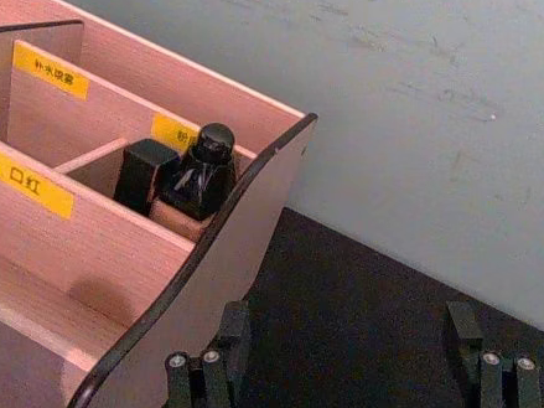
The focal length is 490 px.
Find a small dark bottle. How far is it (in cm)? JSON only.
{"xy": [202, 182], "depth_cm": 21.7}
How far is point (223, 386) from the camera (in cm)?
12.8
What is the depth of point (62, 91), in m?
0.269
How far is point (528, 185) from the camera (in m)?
0.395
